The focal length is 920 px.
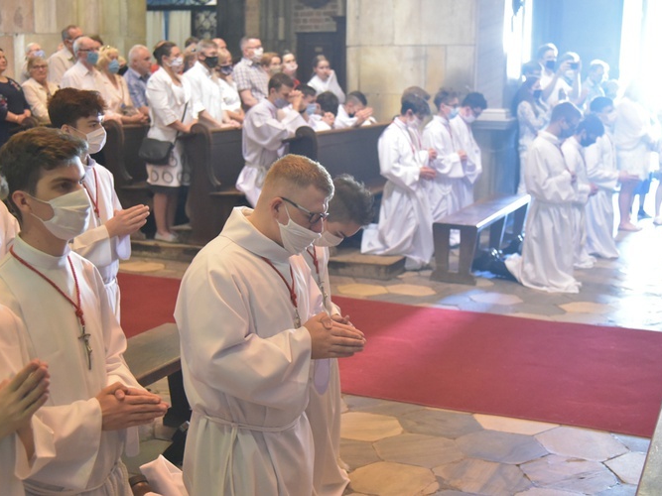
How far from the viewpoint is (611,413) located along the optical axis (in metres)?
4.87

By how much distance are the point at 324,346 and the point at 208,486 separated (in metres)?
0.62

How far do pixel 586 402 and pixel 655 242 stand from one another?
5.44m

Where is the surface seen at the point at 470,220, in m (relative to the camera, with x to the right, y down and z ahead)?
(1.22, -0.24, 8.03)

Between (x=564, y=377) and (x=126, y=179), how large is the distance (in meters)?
4.97

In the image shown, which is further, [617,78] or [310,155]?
[617,78]

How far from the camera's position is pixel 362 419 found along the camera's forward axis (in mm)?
4804

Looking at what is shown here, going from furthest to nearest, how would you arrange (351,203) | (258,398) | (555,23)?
(555,23)
(351,203)
(258,398)

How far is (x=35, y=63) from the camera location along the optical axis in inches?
337

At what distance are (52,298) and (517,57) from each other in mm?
9899

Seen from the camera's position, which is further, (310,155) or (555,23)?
(555,23)

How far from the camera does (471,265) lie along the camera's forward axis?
805cm

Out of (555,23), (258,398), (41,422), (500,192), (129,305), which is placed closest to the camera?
(41,422)

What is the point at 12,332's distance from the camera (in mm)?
2105

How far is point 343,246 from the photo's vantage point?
8.82 meters

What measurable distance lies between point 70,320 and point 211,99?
749cm

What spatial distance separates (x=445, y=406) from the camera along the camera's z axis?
496cm

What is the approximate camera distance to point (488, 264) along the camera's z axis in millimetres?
8322

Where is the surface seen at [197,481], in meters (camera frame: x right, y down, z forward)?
(-0.42, 0.74, 2.90)

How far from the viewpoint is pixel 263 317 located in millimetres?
2765

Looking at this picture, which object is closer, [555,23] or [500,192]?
[500,192]

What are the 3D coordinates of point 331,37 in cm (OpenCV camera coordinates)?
(0, -369, 1602)

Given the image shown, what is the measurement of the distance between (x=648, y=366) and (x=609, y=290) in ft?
7.33
